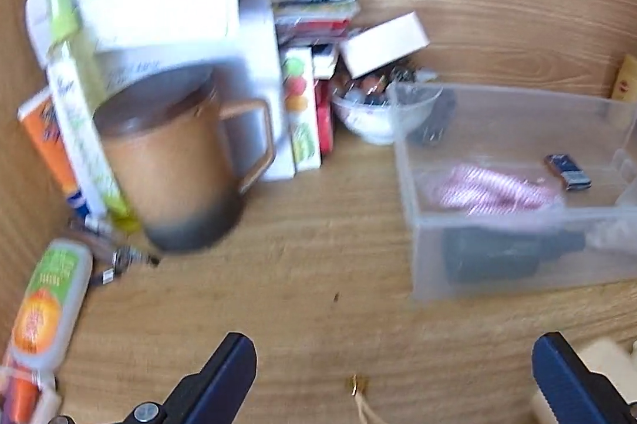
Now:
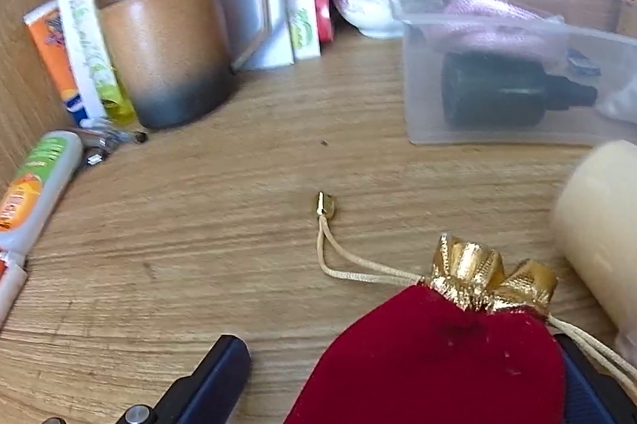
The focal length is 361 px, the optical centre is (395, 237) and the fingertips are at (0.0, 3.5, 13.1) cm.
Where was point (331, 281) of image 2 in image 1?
out of view
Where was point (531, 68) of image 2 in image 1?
[525, 235]
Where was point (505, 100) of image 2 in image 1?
[502, 262]
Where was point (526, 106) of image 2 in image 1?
[520, 264]
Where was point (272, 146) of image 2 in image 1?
[288, 295]
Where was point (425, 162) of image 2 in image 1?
[429, 321]
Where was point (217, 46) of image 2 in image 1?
[223, 175]
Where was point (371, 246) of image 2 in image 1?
[386, 412]
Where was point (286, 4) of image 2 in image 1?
[288, 119]
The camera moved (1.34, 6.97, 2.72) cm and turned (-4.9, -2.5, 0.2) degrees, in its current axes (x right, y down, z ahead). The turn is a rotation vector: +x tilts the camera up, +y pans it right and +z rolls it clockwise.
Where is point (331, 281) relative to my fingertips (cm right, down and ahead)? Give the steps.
Same point in image 1: out of view, so can't triangulate
Estimated depth ≈ 13.6 cm
Right of the camera = (x − centre x) × depth / focal length = (331 − 395) × 13.6 / 361 = -2.4 cm
Down from the camera = (y − centre y) × depth / focal length = (281 − 237) × 13.6 / 361 = 1.7 cm
Offset = (right, down, depth) − fingertips = (-2.4, 1.7, 13.6) − (0.0, 3.5, 13.1) = (-2.4, -1.8, 0.5) cm
Between the fingers? maybe
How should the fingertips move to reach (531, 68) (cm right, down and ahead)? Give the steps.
Same point in image 1: (525, 235)
Lens distortion: too large to triangulate
Estimated depth ≈ 15.2 cm
Right of the camera ≈ 6.5 cm
Down from the camera ≈ -8.2 cm
Offset = (right, down, depth) − fingertips = (6.5, -8.2, 15.2) − (0.0, 3.5, 13.1) = (6.5, -11.7, 2.1) cm
Between the fingers? no
